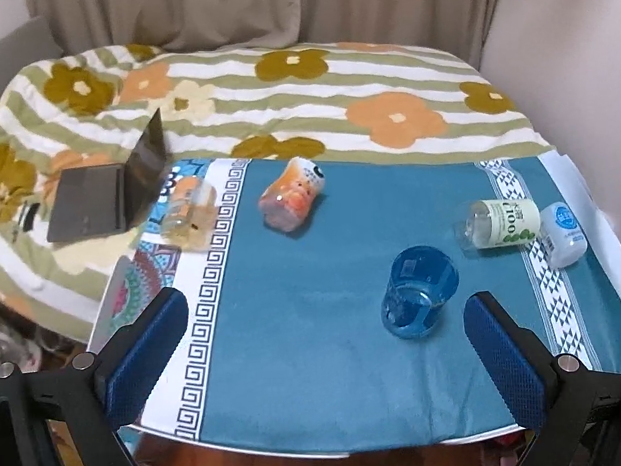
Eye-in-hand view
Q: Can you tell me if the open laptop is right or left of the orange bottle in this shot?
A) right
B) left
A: B
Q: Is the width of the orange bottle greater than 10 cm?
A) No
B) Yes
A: A
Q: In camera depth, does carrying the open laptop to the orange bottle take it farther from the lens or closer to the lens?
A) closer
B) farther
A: A
